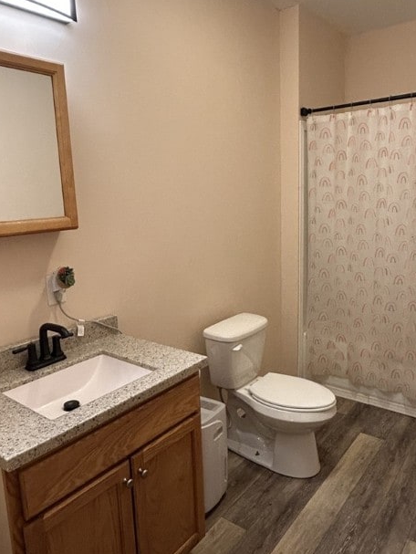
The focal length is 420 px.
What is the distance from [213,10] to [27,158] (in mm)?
1360

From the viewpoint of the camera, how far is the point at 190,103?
2.08m

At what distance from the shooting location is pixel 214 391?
8.00ft

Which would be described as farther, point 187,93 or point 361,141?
point 361,141

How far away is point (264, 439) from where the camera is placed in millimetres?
2279

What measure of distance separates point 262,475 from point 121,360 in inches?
44.9

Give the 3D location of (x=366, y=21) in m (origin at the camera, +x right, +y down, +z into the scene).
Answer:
(1.09, -1.76, 2.87)

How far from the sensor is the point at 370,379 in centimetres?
281

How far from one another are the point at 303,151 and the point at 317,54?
68cm

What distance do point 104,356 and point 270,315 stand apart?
150cm

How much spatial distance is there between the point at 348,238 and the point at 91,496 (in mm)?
2147

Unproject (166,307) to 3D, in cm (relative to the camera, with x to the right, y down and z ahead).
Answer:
(-20, 15, 208)

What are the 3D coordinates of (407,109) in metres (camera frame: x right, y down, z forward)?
(1.14, -0.95, 2.38)

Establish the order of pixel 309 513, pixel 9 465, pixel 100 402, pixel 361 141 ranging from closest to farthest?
pixel 9 465 → pixel 100 402 → pixel 309 513 → pixel 361 141

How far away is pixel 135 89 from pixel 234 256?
1073mm

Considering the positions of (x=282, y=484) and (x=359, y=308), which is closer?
(x=282, y=484)

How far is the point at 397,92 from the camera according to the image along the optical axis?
9.99ft

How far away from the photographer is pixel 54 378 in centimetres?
149

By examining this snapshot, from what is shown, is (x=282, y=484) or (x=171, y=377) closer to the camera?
(x=171, y=377)

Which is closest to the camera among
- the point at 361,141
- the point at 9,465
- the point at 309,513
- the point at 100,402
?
the point at 9,465

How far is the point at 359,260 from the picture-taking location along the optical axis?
2.71 metres

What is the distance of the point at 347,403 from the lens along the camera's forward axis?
9.51 ft

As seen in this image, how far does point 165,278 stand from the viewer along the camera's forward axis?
2052mm
